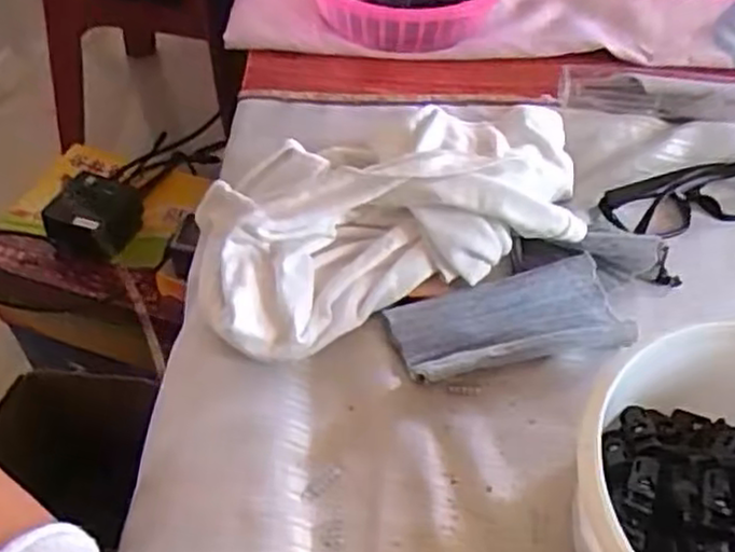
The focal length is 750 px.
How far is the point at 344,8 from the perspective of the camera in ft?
1.950

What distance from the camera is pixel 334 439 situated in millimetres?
393

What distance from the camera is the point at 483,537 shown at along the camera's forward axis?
35.5cm

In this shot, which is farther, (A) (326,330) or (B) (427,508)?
(A) (326,330)

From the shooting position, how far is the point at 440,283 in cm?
44.0

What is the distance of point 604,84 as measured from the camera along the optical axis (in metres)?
0.567

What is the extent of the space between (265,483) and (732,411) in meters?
0.236

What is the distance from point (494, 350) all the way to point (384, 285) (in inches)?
2.83

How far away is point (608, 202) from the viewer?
483 millimetres

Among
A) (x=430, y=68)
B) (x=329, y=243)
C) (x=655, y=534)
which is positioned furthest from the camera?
(x=430, y=68)

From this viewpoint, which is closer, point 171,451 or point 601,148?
point 171,451

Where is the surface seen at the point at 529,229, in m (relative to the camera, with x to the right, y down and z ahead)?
(0.091, -0.026, 0.421)

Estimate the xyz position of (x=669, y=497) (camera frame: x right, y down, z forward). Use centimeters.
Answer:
(13.2, 9.6, 32.7)

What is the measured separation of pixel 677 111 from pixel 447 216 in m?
0.238

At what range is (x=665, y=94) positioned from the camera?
551 mm

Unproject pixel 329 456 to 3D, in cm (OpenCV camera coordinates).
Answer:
(-2.0, 9.3, 38.6)

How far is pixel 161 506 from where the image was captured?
363 mm

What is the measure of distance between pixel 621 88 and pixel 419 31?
0.532ft

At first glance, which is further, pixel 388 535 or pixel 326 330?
pixel 326 330

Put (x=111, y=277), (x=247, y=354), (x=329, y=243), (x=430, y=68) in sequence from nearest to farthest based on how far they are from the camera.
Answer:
(x=247, y=354), (x=329, y=243), (x=430, y=68), (x=111, y=277)

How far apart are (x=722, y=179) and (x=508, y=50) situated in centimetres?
22.2

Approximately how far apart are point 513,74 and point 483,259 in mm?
253

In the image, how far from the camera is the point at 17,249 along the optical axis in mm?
823
